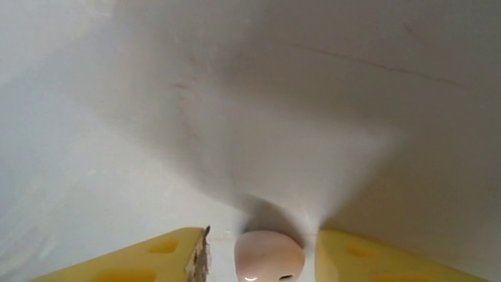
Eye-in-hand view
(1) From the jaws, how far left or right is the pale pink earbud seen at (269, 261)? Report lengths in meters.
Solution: right by 0.002
